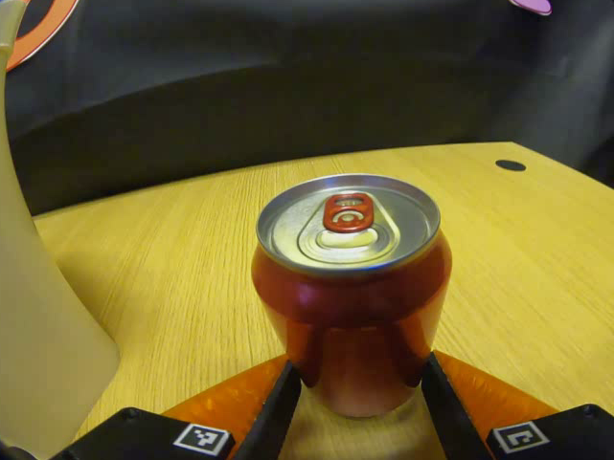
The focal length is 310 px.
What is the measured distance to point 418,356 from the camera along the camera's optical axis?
94 mm

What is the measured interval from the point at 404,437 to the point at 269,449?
0.235 feet

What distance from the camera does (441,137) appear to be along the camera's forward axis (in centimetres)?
48.5

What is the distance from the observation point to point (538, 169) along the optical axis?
15.18 inches

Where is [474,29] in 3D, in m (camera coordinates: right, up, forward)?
(0.256, 0.396, 0.353)

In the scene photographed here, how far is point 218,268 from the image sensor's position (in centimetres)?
26.4

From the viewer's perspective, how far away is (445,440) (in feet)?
0.251

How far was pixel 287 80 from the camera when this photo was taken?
1.286ft

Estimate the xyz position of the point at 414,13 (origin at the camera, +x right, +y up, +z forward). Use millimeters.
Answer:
(137, 375, 332)

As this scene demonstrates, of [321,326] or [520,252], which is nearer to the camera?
[321,326]

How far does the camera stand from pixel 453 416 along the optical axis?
0.250 ft

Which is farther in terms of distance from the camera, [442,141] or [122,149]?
[442,141]

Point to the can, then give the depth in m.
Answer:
[352, 295], 0.072 m

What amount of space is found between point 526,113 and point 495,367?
59.4 centimetres

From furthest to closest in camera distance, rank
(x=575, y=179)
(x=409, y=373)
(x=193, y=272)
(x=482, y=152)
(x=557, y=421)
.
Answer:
(x=482, y=152), (x=575, y=179), (x=193, y=272), (x=409, y=373), (x=557, y=421)

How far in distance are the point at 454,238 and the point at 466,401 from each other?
197mm

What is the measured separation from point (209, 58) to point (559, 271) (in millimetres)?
492

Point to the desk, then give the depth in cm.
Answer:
(579, 285), 16.9 cm

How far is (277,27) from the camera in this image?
33.6cm
